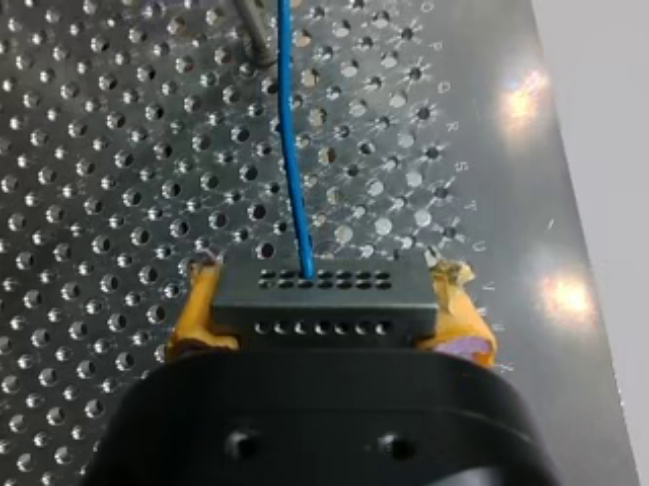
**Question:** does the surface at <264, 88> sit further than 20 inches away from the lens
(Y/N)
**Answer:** N

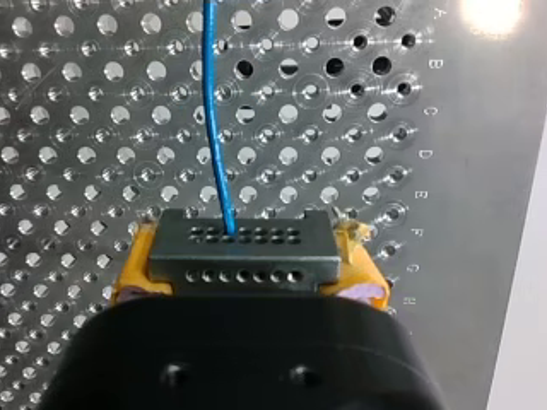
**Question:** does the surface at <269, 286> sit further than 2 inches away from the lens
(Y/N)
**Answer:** Y

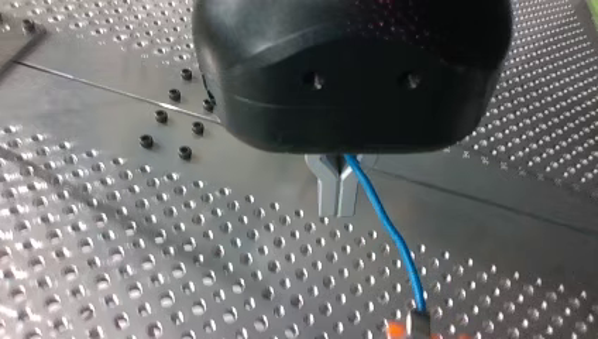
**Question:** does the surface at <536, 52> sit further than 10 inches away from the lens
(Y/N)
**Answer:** Y

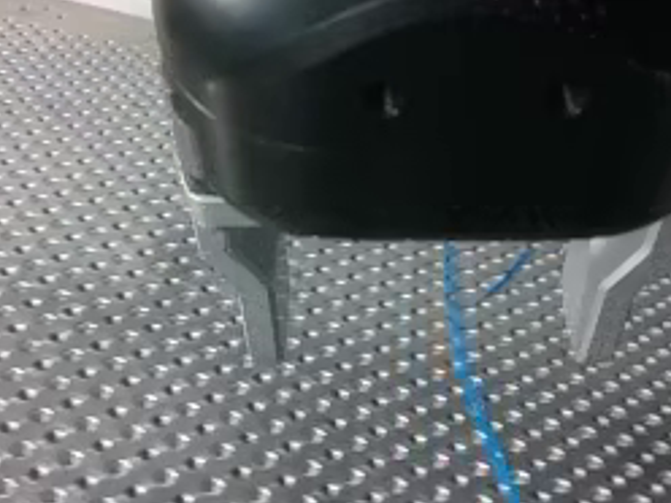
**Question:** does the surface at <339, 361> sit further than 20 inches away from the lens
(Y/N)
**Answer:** N

